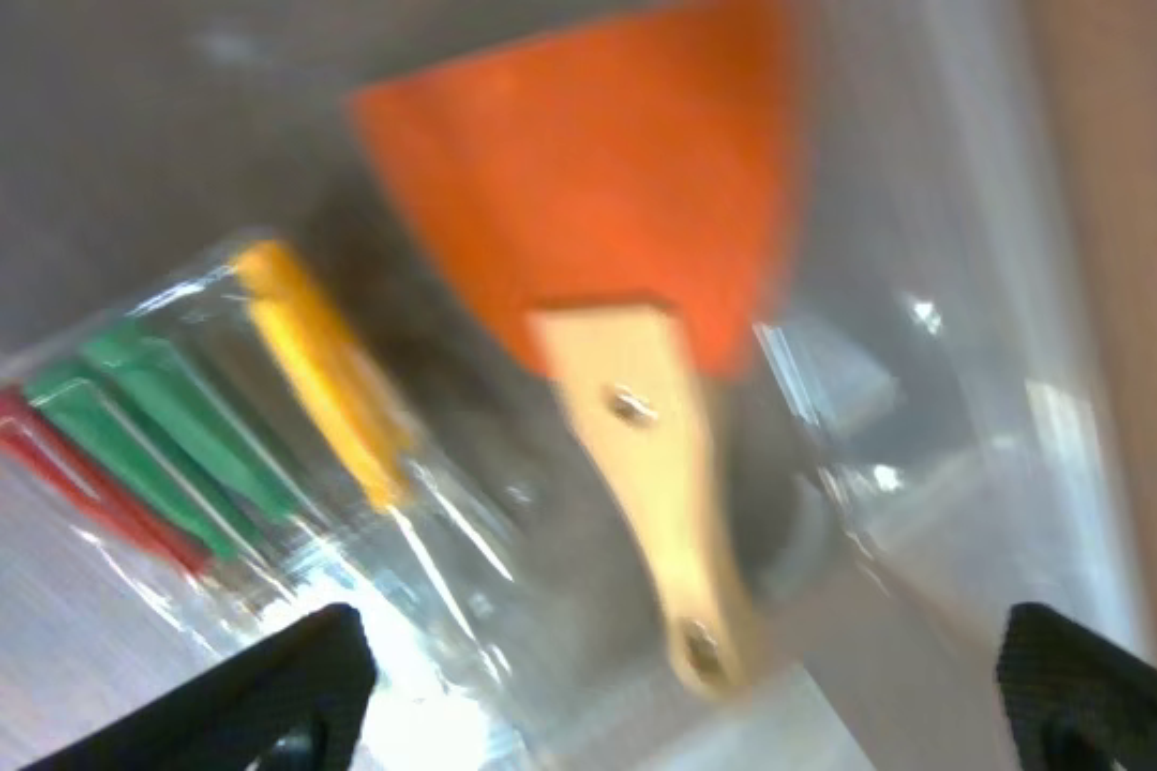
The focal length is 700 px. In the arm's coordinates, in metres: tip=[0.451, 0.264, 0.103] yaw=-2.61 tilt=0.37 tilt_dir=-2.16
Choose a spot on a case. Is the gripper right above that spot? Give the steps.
Case: pixel (181, 437)
Going straight down, the gripper lands at: (549, 410)
Gap right in the picture: about -0.089 m
Gap up in the picture: about 0.001 m
Picture right, in the arm's axes = (cos(yaw), sin(yaw)) = (cos(-2.61), sin(-2.61)) = (-0.862, -0.507)
Picture up, in the arm's axes = (-sin(yaw), cos(yaw)) = (0.507, -0.862)
Move = gap right * picture right + gap up * picture up = -0.089 * (-0.862, -0.507) + 0.001 * (0.507, -0.862) = (0.077, 0.044) m
New position = tip + move = (0.451, 0.264) + (0.077, 0.044) = (0.528, 0.308) m
Distance to move = sqrt(0.077^2 + 0.044^2) = 0.089 m
Lined up (within 0.02 m)? 0.089 >= 0.02, so no
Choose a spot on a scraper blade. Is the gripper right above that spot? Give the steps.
Scraper blade: pixel (598, 193)
Going straight down, the gripper lands at: (549, 410)
Gap right in the picture: about 0.007 m
Gap up in the picture: about 0.059 m
Picture right, in the arm's axes = (cos(yaw), sin(yaw)) = (cos(-2.61), sin(-2.61)) = (-0.862, -0.507)
Picture up, in the arm's axes = (-sin(yaw), cos(yaw)) = (0.507, -0.862)
Move = gap right * picture right + gap up * picture up = 0.007 * (-0.862, -0.507) + 0.059 * (0.507, -0.862) = (0.024, -0.054) m
New position = tip + move = (0.451, 0.264) + (0.024, -0.054) = (0.475, 0.210) m
Distance to move = sqrt(0.024^2 + (-0.054)^2) = 0.059 m
Lined up (within 0.02 m)? 0.059 >= 0.02, so no
